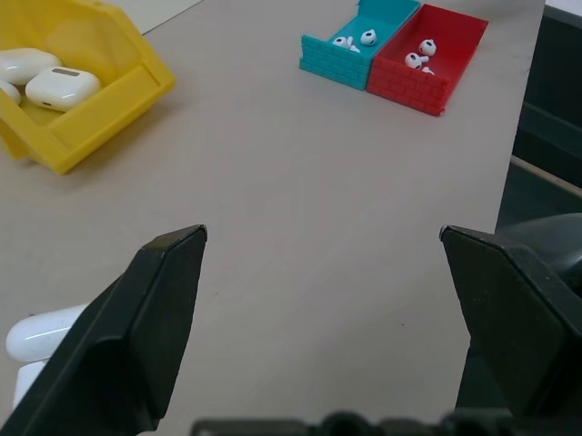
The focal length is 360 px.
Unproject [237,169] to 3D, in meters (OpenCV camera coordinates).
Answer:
(-0.039, -0.038, 0.266)

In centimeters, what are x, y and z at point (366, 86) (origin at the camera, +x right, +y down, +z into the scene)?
(7.0, -12.5, 33.5)

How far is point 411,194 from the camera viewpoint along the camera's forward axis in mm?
258

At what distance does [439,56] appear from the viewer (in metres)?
0.38

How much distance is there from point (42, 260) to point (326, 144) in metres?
0.21

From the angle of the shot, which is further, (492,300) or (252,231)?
(252,231)

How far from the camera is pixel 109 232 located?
8.89 inches

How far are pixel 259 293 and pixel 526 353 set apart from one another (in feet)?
0.51

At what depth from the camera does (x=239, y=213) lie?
0.791 feet

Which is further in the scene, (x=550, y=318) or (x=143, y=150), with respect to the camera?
(x=143, y=150)

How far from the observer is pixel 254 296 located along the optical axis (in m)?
0.20

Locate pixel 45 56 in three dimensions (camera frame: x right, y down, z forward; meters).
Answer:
(-0.209, -0.140, 0.302)

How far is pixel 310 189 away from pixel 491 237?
0.18m

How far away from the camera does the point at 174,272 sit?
0.248ft

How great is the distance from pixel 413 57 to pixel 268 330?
304 millimetres

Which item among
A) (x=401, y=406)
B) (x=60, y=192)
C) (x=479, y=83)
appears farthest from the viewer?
(x=479, y=83)

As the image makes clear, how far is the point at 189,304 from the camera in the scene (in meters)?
0.08

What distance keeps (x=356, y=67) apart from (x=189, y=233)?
28.9 cm

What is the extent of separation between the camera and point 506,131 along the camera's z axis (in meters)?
0.30

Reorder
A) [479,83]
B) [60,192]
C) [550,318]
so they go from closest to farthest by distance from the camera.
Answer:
[550,318] → [60,192] → [479,83]

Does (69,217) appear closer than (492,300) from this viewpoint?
No

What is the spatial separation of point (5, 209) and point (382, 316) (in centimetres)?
24.8

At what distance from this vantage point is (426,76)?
300 millimetres
